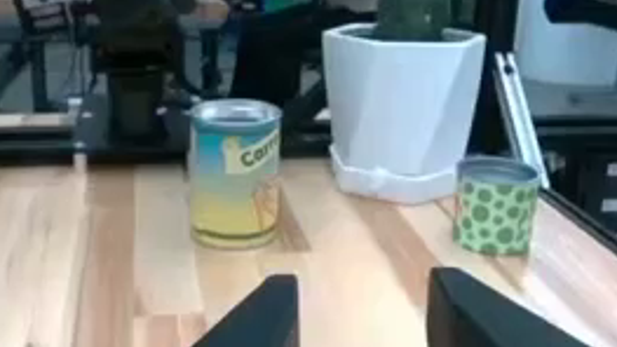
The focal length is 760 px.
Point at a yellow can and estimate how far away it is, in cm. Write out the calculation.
Position in the image: (233, 125)
Edge pixels: (231, 247), (235, 102)
Span in pixels = sqrt((235 - 231)**2 + (247 - 102)**2) = 145 px
Physical span ~ 10.8 cm
Depth = focal length * physical span / span in pixels = 760 * 10.8 / 145 = 56.6 cm
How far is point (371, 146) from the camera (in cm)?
66.5
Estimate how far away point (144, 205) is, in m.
0.641
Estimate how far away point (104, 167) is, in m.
0.724
